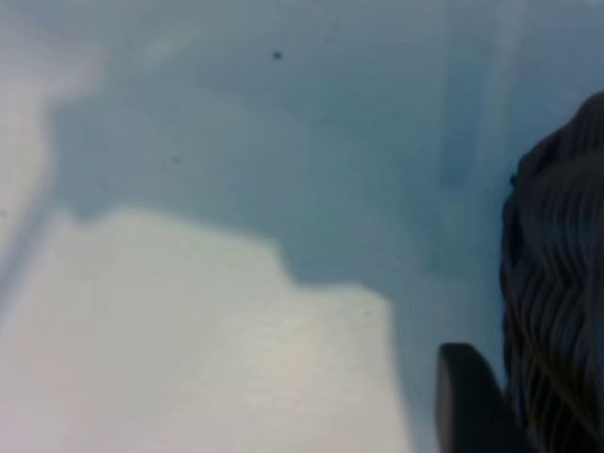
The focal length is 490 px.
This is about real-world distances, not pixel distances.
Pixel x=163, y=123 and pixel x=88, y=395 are 7.9 cm apart.
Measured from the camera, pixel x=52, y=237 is 12.3 cm away.
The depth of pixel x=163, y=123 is 11.7 cm.
